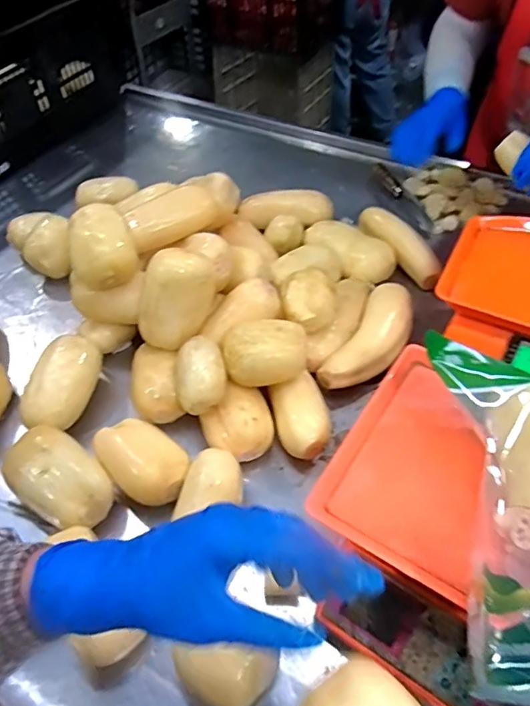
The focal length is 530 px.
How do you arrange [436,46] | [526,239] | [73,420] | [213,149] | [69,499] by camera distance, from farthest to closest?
[213,149] > [436,46] > [526,239] > [73,420] > [69,499]

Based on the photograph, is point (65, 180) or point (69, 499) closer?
point (69, 499)

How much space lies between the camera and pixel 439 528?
45.2 cm

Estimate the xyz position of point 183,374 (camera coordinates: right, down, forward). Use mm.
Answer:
(-93, 25, 598)

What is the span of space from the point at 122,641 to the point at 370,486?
272 millimetres

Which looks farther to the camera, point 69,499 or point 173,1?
point 173,1

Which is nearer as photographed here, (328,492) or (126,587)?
(126,587)

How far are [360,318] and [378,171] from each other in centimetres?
41.0

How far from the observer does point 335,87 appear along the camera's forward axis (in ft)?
7.21

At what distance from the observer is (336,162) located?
104.2 cm

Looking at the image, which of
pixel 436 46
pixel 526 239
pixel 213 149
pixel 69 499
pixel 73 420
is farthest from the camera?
pixel 213 149

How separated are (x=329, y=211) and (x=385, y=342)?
32.9 centimetres

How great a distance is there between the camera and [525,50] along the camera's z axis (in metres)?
0.81

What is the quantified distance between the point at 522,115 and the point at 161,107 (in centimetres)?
76.2

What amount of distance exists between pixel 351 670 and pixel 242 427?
0.31m

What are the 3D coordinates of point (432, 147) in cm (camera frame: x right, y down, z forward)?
(25.6, -31.4, 80.6)

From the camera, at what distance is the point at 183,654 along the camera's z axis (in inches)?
17.46

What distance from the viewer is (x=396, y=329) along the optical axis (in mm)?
699

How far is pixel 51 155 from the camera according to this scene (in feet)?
3.60

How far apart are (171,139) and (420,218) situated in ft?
1.94

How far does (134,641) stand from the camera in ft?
1.63

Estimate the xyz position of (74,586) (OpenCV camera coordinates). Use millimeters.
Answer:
(-108, 132, 299)

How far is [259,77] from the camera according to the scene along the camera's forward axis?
223.8 centimetres
